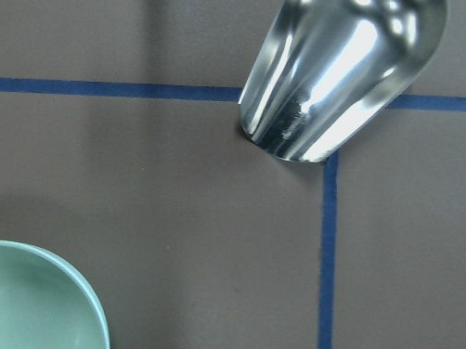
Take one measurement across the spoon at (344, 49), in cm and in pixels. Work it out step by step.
Real size ≈ 9.5 cm
Edges: (278, 15), (409, 84)
Apparent size = √((409 - 278)² + (84 - 15)²) = 148 px
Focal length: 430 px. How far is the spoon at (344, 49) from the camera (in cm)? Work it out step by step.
Distance = focal length · real size / apparent size = 430 · 9.5 / 148 = 27.6 cm
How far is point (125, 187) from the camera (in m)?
0.31
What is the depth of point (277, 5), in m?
0.31
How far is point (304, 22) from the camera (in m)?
0.28
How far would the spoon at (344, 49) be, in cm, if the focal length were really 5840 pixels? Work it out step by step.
Distance = focal length · real size / apparent size = 5840 · 9.5 / 148 = 374.9 cm
